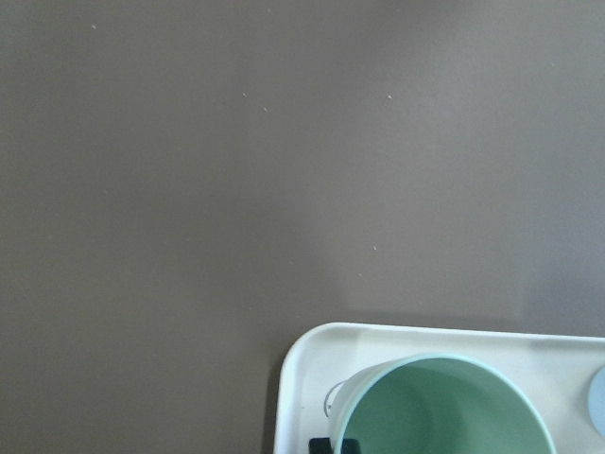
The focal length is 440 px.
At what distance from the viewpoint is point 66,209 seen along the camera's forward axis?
241 mm

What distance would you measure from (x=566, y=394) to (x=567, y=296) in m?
0.056

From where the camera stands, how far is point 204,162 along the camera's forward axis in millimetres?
252

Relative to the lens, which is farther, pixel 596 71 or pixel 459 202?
pixel 596 71

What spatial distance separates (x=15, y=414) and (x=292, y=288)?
15.6 cm

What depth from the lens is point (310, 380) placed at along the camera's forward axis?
23.8 centimetres

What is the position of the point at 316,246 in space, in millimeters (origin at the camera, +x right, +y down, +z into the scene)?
(8, 10, 250)

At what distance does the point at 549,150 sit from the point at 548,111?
0.026 meters

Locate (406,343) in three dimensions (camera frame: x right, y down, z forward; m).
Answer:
(0.057, 0.064, 0.246)

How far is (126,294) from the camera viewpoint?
9.34 inches

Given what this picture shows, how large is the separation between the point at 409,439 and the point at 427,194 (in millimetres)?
135

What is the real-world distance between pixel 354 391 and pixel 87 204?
6.76 inches

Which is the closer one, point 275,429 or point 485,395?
point 485,395

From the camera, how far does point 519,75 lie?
0.912ft

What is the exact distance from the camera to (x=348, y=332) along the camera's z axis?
0.791 ft

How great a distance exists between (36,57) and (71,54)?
19mm

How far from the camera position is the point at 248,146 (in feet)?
0.838

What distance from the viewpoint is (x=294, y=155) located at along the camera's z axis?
0.257 m

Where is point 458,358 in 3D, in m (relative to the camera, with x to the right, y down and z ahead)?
(0.070, 0.058, 0.199)

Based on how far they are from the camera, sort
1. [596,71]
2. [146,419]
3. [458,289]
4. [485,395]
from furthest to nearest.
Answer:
1. [596,71]
2. [458,289]
3. [146,419]
4. [485,395]

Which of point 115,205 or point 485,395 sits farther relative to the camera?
point 115,205

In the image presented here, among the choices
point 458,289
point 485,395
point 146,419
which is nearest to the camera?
point 485,395

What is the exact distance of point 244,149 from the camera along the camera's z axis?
255mm
